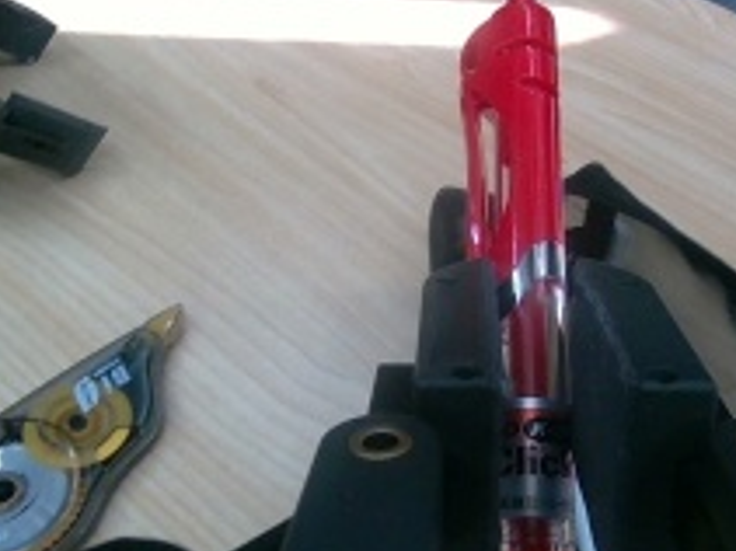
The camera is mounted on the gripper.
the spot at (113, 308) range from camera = 0.287 m
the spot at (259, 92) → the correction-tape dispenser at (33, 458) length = 0.204 m
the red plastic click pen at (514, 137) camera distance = 0.128 m
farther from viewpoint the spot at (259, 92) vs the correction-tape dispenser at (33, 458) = the spot at (259, 92)
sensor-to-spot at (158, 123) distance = 0.355 m
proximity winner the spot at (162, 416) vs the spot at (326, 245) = the spot at (162, 416)
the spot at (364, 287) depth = 0.295 m
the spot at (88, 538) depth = 0.231 m
